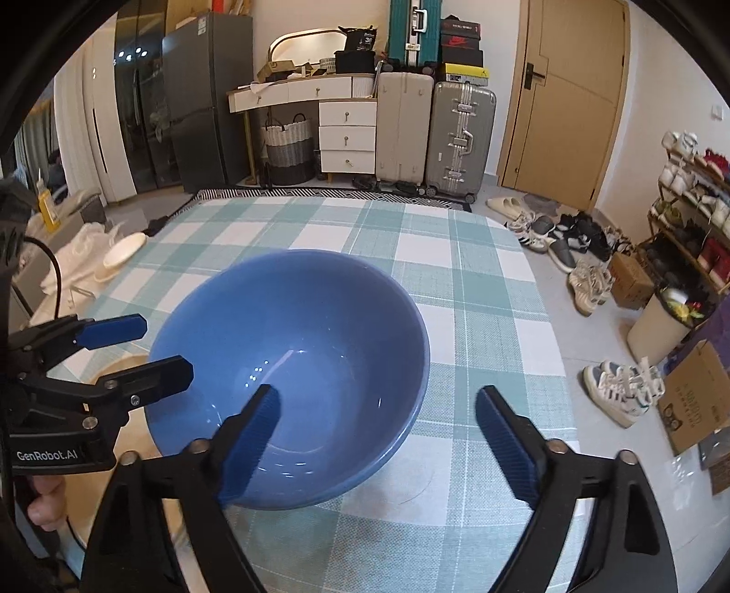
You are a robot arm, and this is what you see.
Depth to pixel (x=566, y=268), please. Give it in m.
Pixel (x=566, y=268) sits about 1.318 metres away.
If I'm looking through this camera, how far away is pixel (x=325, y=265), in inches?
I'd estimate 9.3 inches.
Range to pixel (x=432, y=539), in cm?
Close to 17.1 centimetres.
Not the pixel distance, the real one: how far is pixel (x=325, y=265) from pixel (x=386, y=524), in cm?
It comes to 22.6 centimetres.
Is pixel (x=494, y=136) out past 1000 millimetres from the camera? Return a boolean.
True
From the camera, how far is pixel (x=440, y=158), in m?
1.632 metres.
